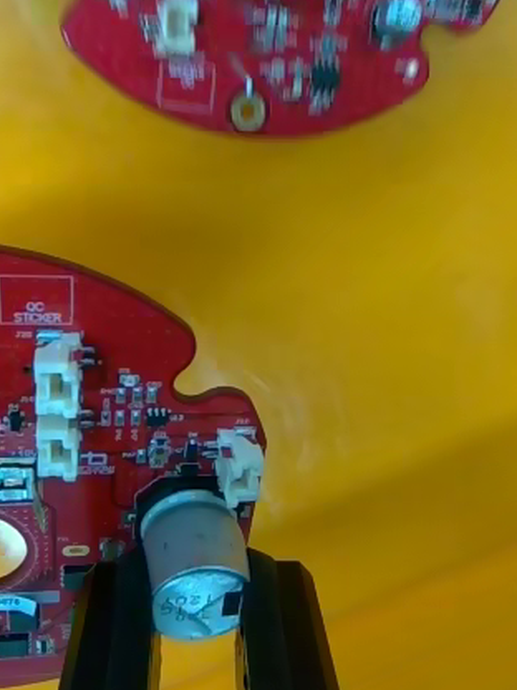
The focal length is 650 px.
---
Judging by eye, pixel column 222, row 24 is 10.4 cm from the camera.
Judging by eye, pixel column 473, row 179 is 14.4 cm from the camera.
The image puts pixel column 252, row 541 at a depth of 17.9 cm.
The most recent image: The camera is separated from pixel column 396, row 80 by 11.5 cm.
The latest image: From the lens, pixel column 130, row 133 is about 12.2 cm away.
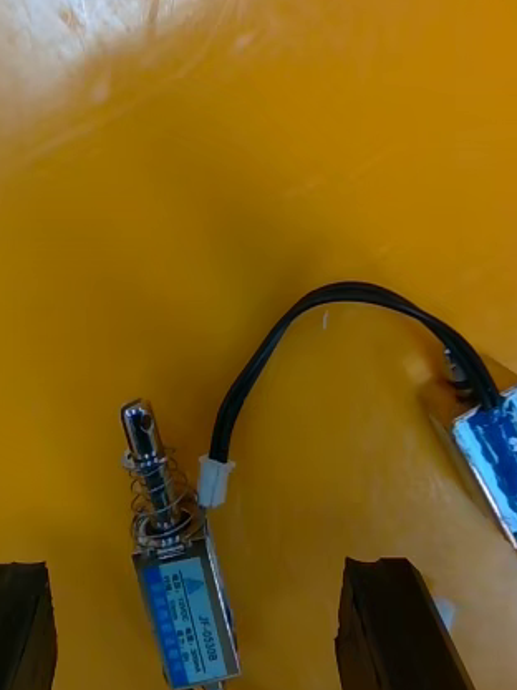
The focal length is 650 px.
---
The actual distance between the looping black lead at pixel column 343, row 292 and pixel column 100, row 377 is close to 4.7 cm.
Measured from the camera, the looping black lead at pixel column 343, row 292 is 11.8 cm away.
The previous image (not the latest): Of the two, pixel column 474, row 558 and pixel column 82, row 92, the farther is pixel column 474, row 558.
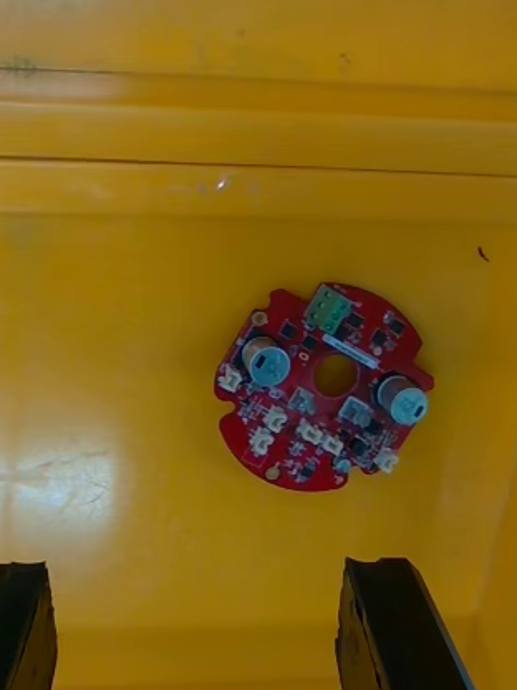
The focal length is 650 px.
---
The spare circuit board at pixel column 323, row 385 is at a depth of 28.4 cm.
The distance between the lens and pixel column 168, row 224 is 24.6 cm.
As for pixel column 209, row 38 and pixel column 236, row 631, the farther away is pixel column 236, row 631.
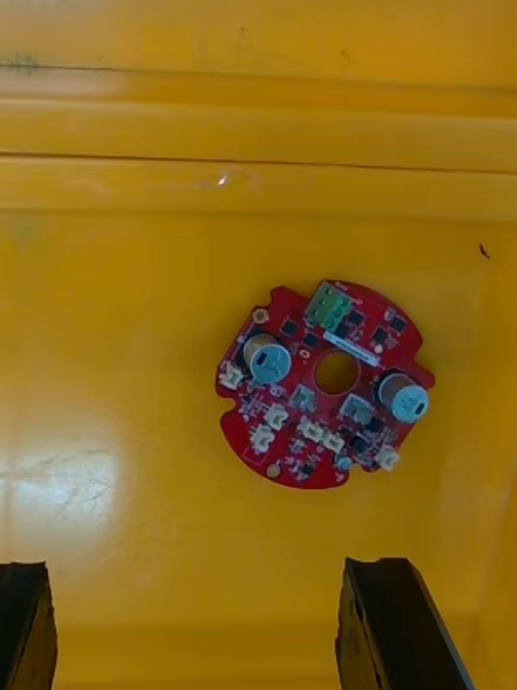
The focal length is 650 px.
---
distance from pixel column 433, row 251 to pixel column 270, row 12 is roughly 11.4 cm
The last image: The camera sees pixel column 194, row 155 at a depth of 17.6 cm.
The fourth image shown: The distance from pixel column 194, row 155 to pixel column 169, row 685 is 29.4 cm.
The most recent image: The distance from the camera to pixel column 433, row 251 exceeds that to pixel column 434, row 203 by 7.8 cm.
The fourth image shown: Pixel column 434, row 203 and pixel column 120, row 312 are 13.0 cm apart.
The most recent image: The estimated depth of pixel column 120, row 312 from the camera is 26.0 cm.
